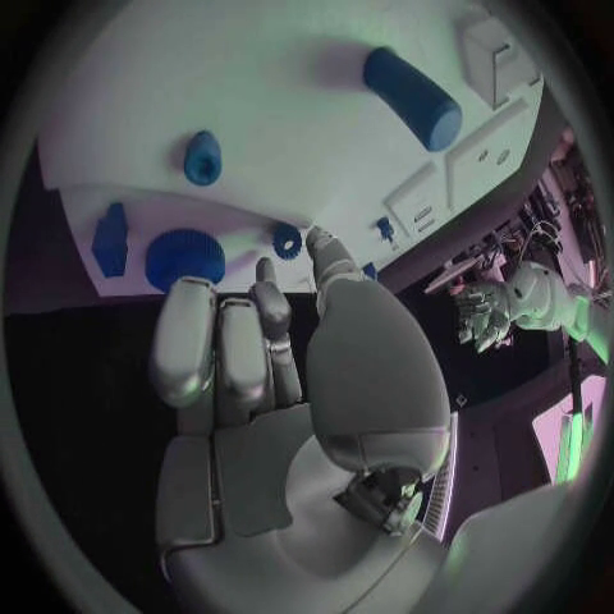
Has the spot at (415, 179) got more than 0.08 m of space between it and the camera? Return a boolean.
True
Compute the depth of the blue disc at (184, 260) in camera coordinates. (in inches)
Roughly 3.6 in
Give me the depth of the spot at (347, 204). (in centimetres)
Roughly 11.8 cm
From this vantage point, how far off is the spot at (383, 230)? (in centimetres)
Roughly 15.2 cm
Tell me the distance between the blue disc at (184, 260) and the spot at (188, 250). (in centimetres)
Roughly 0.6 cm
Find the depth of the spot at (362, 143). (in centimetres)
Roughly 7.2 cm
